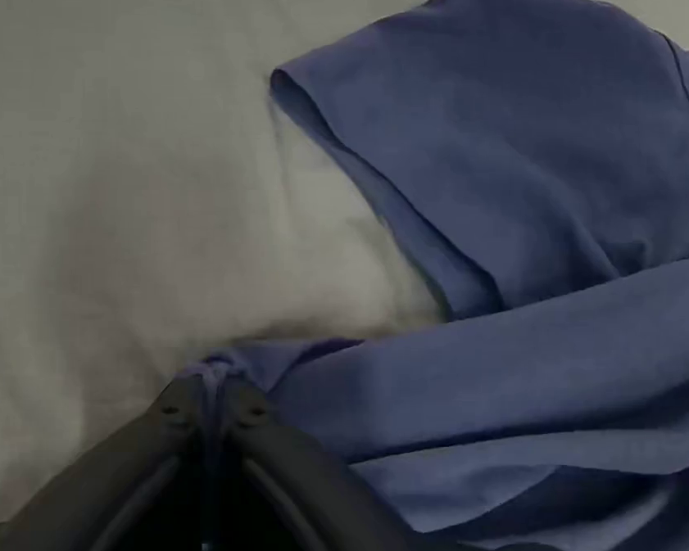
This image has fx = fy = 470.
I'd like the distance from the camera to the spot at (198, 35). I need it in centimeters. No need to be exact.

Depth: 14 cm.

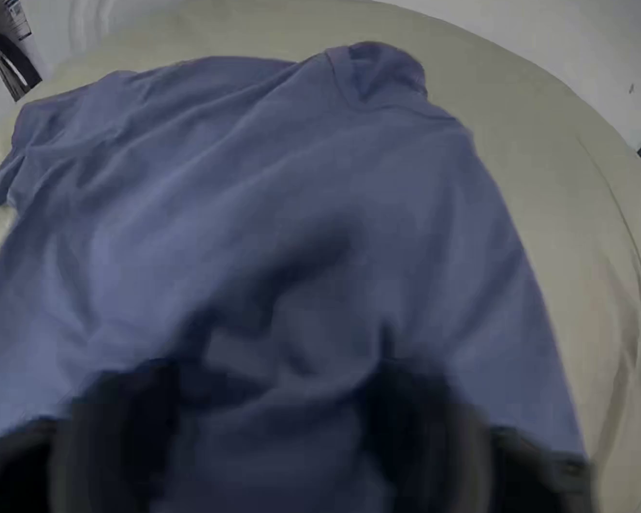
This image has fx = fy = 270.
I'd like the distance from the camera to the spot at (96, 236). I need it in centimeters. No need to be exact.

Depth: 15 cm.

